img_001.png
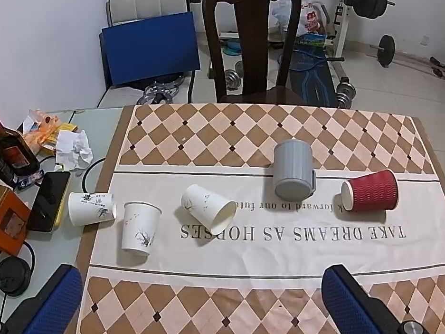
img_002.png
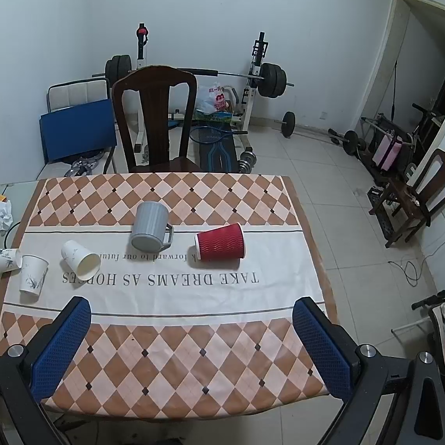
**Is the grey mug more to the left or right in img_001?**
right

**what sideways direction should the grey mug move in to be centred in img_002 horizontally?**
right

